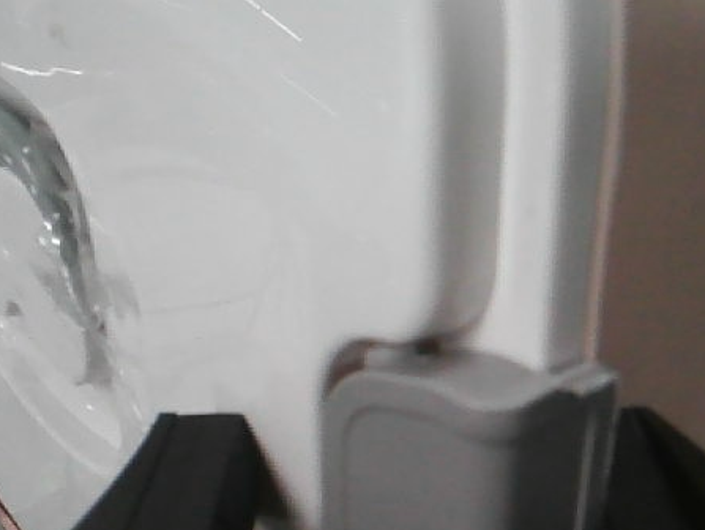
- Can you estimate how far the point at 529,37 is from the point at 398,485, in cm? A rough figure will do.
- approx. 5 centimetres
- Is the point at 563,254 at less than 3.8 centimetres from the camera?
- no
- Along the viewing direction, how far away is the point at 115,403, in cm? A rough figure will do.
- approx. 17 centimetres
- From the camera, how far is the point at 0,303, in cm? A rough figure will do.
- approx. 20 centimetres
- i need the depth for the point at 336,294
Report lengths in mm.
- approx. 90 millimetres
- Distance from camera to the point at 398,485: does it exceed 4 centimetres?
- yes
